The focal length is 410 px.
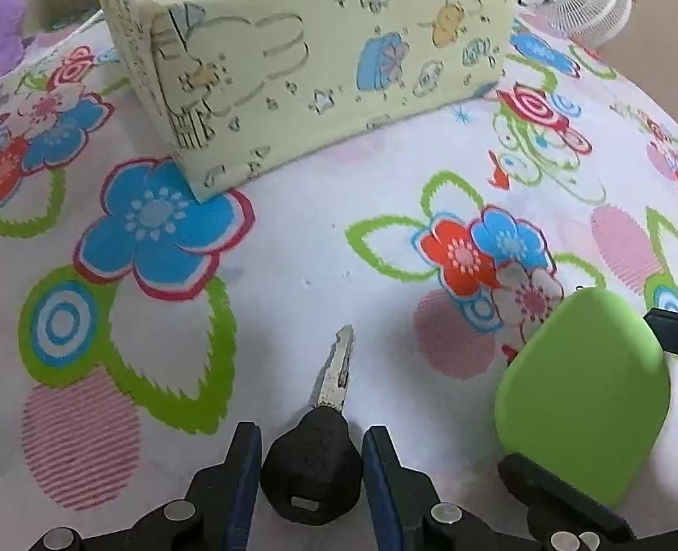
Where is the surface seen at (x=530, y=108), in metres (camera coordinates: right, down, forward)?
(0.139, -0.125, 0.253)

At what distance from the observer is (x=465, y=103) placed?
242 millimetres

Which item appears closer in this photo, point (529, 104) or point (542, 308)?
point (542, 308)

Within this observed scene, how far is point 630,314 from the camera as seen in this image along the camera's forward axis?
139 mm

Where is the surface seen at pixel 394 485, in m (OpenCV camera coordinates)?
(0.013, 0.047, 0.083)

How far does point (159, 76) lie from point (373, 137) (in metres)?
0.12

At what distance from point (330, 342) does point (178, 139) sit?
10.1cm

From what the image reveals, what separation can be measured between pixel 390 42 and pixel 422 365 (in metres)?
0.14

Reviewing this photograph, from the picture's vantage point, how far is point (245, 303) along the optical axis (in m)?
0.16

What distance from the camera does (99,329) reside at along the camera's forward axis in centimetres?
14.6

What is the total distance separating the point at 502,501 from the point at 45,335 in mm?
201

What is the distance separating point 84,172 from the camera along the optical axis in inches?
7.62

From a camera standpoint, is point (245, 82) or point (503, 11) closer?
point (245, 82)

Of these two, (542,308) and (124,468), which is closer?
(124,468)

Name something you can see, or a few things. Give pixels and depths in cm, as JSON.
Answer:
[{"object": "key", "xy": [314, 471], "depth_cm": 10.8}, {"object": "tabletop", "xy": [304, 280], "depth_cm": 16.4}, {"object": "pale yellow cloth box", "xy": [304, 36], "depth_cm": 13.8}]

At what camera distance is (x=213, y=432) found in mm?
130

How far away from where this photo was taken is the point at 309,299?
160 millimetres

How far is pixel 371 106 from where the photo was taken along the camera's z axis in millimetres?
194
